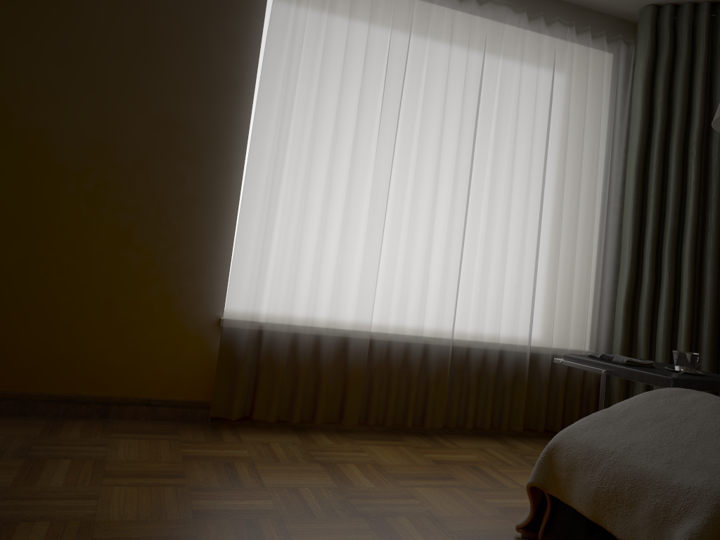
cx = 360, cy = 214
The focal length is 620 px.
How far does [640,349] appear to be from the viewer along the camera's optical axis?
133 inches

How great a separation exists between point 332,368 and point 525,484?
989 millimetres

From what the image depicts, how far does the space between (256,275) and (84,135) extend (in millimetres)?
979

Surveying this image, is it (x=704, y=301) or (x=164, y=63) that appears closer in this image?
(x=164, y=63)

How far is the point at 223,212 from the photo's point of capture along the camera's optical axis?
292 cm

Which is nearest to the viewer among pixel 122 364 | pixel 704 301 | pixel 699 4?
pixel 122 364

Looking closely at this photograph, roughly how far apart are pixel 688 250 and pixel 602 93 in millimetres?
991

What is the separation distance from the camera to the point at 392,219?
10.2ft

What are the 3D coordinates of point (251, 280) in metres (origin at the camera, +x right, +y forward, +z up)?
(-0.50, 2.84, -0.31)

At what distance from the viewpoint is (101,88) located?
2.77 m

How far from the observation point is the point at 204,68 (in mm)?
2925

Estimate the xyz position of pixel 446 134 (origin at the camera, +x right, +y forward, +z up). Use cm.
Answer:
(45, 325, 42)

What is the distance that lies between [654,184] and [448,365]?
1.52 meters

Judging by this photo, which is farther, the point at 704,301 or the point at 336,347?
the point at 704,301

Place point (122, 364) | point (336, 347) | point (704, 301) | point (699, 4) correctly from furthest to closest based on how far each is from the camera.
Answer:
1. point (699, 4)
2. point (704, 301)
3. point (336, 347)
4. point (122, 364)

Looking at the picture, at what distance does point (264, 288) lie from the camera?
9.52 ft

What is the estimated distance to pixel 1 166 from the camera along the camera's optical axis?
2.62 meters

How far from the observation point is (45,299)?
265 cm

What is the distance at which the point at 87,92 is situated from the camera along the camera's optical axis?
275cm

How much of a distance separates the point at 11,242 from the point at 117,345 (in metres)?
0.62

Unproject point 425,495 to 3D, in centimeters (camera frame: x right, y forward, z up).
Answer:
(24, 222, -101)

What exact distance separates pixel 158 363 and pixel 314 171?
1132 millimetres

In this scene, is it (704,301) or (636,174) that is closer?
(704,301)
